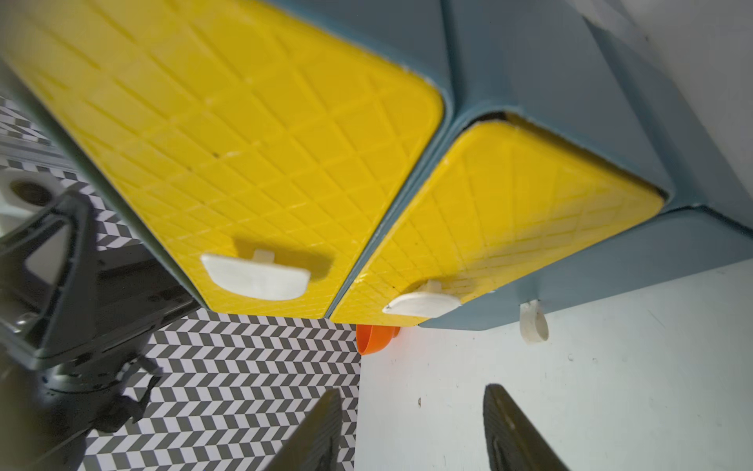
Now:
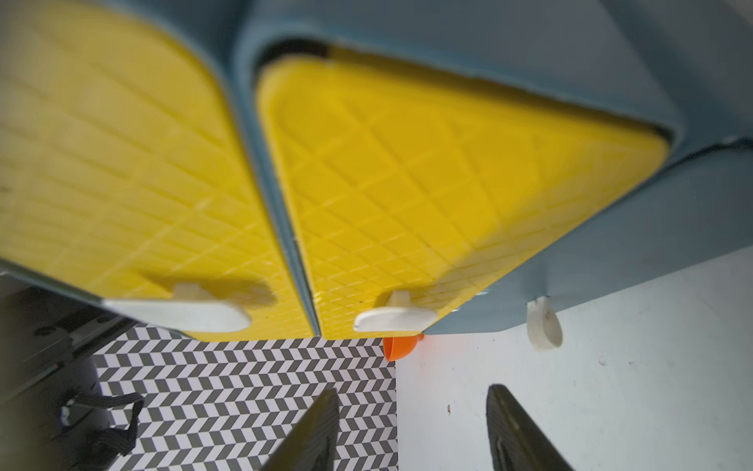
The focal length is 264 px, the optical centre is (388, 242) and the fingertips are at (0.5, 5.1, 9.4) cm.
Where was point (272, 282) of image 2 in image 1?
[339, 259]
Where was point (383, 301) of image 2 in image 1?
[414, 288]
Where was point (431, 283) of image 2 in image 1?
[462, 277]
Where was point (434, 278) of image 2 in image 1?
[468, 272]
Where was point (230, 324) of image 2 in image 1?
[288, 291]
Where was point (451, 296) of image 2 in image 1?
[469, 290]
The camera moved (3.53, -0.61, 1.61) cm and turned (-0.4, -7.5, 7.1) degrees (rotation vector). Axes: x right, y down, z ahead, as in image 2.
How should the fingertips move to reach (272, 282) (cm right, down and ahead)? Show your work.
Match in image 1: (339, 259)
Lens distortion: small
With the camera's turn undone = (339, 259) rotated by (0.4, 7.5, -7.1) degrees = (376, 261)
Parallax in x = 376 - 272 = 104 px
Pixels from centre = 376 - 388 = -12 px
Depth = (focal length * move right - pixels from centre * move ahead) / parallax = (264 * 3.53 - (-12) * 1.61) / 104 = (931.92 - (-19.32)) / 104 = 951.24 / 104 = 9.1 cm
Right of the camera = (x - centre x) * depth / focal length = (272 - 388) * 9.1 / 264 = -4.0 cm
Down from the camera = (y - centre y) * depth / focal length = (282 - 242) * 9.1 / 264 = 1.4 cm
Offset = (right, down, depth) - fingertips = (-4.0, 1.4, 9.1) - (0.5, 5.1, 9.4) = (-4.5, -3.7, -0.3) cm
Would the fingertips close on that exact spot? no
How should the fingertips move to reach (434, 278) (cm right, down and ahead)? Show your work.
Match in image 1: (468, 272)
Lens distortion: small
With the camera's turn undone = (468, 272) rotated by (0.4, 7.5, -7.1) degrees = (511, 259)
Parallax in x = 511 - 434 = 77 px
Pixels from centre = 511 - 388 = 123 px
Depth = (focal length * move right - pixels from centre * move ahead) / parallax = (264 * 3.53 - 123 * 1.61) / 77 = (931.92 - 198.03) / 77 = 733.89 / 77 = 9.5 cm
Right of the camera = (x - centre x) * depth / focal length = (434 - 388) * 9.5 / 264 = 1.7 cm
Down from the camera = (y - centre y) * depth / focal length = (278 - 242) * 9.5 / 264 = 1.3 cm
Offset = (right, down, depth) - fingertips = (1.7, 1.3, 9.5) - (0.5, 5.1, 9.4) = (1.2, -3.8, 0.1) cm
Would the fingertips close on that exact spot? no
